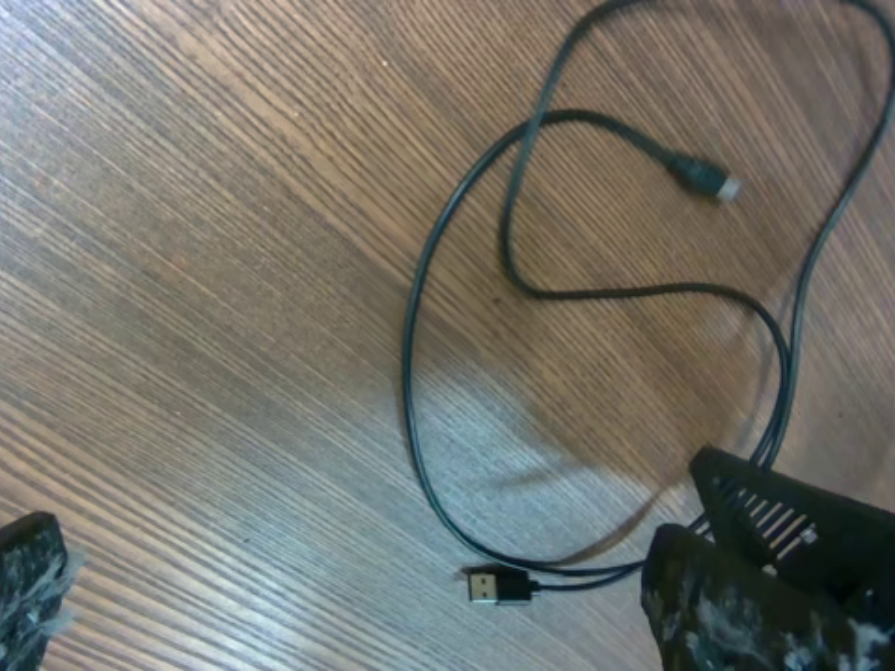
1. Horizontal and vertical move so the jaws point at the small plug at (703,178)? Reply in plain English.
To center the small plug at (703,178) on the tool axis, the gripper moves 13.3 centimeters to the right and 2.5 centimeters up.
2. Horizontal and vertical move so the jaws point at the black USB plug at (500,586)? Reply in plain English.
To center the black USB plug at (500,586) on the tool axis, the gripper moves 6.6 centimeters to the right and 16.2 centimeters down.
3. What's the camera depth reading for the small plug at (703,178)? Reply in plain English.
From the lens, the small plug at (703,178) is about 23.4 centimeters away.
4. Tell me how far into the scene the black USB plug at (500,586) sits, measured from the camera. Reply in plain English.
The distance from the camera to the black USB plug at (500,586) comes out to 28.8 centimeters.
